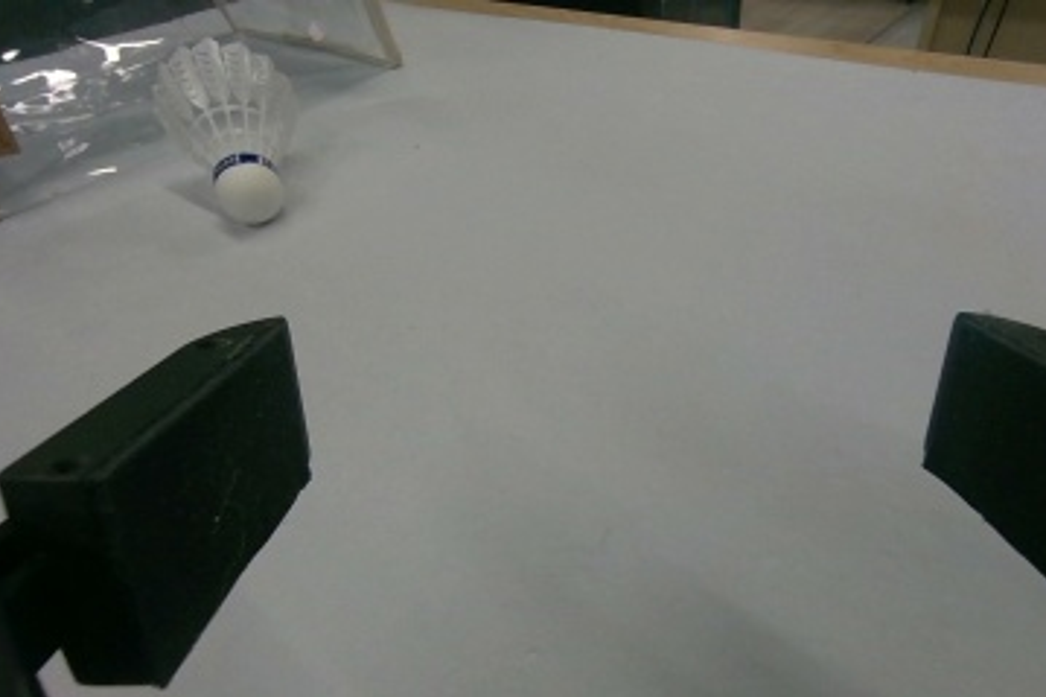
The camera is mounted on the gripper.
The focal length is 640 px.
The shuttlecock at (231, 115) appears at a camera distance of 27 centimeters.
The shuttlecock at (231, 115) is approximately 6 centimeters in width.
